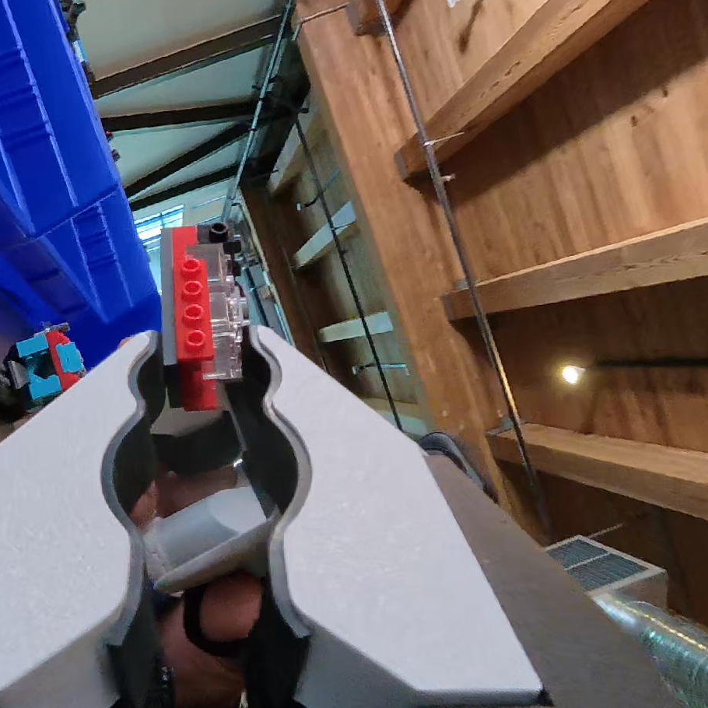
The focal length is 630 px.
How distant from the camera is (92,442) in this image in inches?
3.54

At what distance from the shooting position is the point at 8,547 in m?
0.070

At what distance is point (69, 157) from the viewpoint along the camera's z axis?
320mm

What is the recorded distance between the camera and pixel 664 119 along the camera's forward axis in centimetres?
341.9

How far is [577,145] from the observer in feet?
13.109

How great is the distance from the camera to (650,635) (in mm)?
3117

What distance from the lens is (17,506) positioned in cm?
7.6

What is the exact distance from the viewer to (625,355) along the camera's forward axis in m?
4.195

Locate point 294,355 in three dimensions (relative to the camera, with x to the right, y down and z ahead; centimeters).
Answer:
(-1.3, 0.1, 12.1)

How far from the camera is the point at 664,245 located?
10.656 feet
